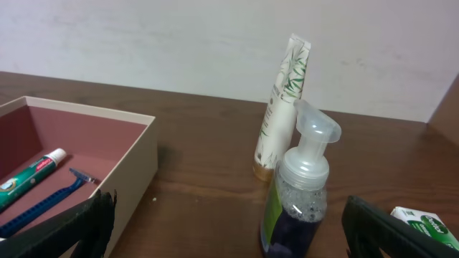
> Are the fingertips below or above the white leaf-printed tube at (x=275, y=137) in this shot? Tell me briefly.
In the shot, the fingertips are below the white leaf-printed tube at (x=275, y=137).
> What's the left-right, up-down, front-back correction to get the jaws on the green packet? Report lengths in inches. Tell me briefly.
About 9.5 inches right, 6.0 inches down and 5.5 inches forward.
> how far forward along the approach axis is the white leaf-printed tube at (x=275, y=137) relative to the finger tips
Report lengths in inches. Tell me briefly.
8.4 inches or so.
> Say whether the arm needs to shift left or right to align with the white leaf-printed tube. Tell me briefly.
Going by the photo, right.
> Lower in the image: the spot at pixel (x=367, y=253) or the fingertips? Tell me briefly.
In the image, the spot at pixel (x=367, y=253) appears lower than the fingertips.
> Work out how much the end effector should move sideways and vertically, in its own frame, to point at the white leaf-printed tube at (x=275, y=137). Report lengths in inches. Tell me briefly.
The gripper should go 2.5 inches right and 2.9 inches down.
